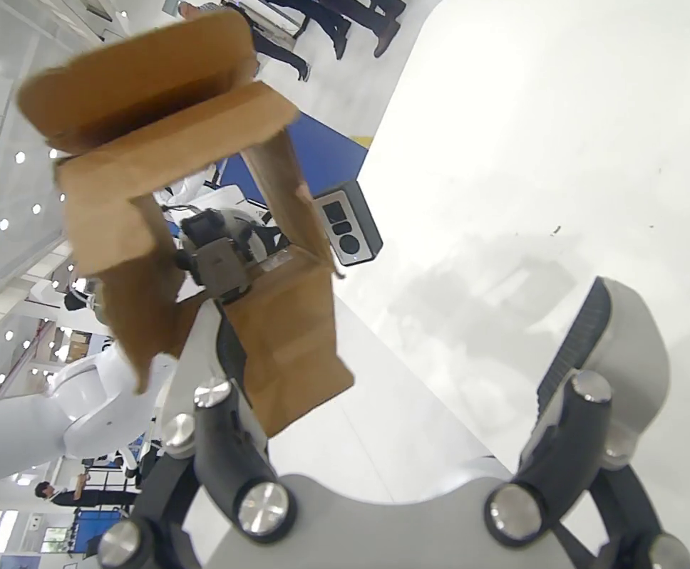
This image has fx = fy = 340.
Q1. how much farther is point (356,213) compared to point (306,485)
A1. 20.9 cm

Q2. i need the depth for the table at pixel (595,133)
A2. 29.1 cm

